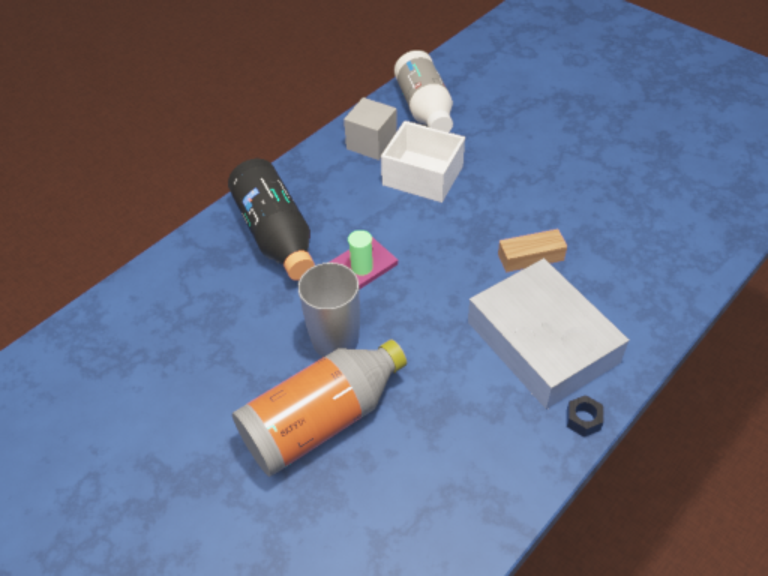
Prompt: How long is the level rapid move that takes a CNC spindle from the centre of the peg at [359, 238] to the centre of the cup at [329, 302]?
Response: 9.7 centimeters

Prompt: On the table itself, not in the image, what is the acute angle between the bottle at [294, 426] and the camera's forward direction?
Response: 56°

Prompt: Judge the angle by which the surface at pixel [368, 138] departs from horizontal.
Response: 90°

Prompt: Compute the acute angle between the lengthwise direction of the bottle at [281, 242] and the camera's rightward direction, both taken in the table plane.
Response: 64°

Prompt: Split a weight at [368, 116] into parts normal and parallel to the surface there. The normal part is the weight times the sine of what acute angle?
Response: 90°

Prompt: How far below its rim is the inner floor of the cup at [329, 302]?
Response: 8.4 centimeters

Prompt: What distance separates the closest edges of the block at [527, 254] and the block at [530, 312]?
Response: 2.3 centimeters

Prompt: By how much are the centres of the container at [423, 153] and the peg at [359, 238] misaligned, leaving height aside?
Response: 17.2 centimeters

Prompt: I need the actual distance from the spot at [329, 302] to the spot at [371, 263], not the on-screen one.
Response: 7.6 centimeters

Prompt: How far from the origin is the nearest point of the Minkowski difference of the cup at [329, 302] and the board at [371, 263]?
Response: 3.9 centimeters

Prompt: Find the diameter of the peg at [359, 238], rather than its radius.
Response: 2.4 centimeters

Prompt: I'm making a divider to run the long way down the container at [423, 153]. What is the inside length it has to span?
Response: 7.3 centimeters

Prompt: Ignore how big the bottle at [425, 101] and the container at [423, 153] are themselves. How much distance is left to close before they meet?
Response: 2.1 centimeters

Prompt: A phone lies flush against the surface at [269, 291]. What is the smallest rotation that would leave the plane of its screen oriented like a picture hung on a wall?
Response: 90°

